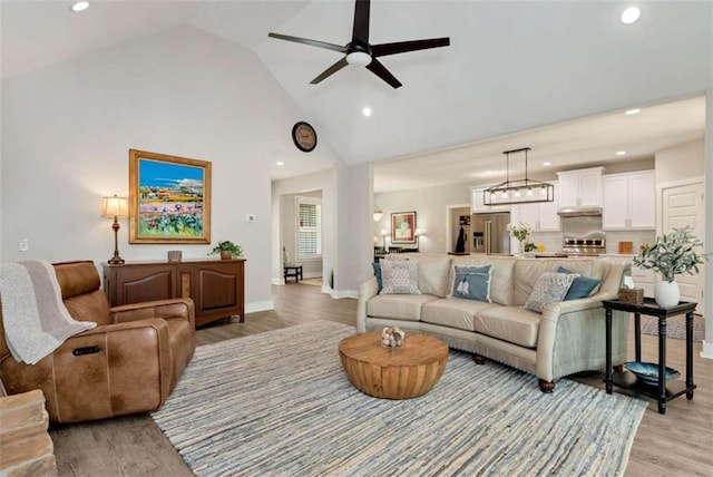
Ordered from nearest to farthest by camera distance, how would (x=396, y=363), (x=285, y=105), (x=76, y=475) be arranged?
(x=76, y=475)
(x=396, y=363)
(x=285, y=105)

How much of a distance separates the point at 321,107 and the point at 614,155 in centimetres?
539

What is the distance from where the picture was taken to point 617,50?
10.9 feet

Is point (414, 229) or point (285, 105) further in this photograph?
point (414, 229)

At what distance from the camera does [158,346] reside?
2340 mm

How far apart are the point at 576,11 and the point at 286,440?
13.5ft

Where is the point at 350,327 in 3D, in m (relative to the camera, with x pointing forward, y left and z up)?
(4.66, 0.08, -1.15)

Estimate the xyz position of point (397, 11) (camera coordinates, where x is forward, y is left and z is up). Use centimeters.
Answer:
(399, -45, 252)

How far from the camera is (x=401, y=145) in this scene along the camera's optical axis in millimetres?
5887

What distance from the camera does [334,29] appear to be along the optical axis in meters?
4.59

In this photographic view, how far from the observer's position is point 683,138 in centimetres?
555

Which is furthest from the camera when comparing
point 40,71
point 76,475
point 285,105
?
point 285,105

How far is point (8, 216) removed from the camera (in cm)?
370

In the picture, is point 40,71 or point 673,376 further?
point 40,71

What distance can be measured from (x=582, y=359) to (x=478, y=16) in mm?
3342

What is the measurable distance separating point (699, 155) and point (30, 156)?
8935 mm

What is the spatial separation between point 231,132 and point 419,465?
16.4 feet

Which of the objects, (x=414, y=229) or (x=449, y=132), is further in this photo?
(x=414, y=229)

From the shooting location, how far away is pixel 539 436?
6.88 ft

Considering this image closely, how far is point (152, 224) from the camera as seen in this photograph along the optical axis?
467 centimetres

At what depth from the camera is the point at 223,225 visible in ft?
17.5

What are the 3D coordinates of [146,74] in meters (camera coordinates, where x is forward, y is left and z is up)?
(4.58, 2.68, 2.09)

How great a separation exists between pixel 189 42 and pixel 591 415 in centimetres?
600
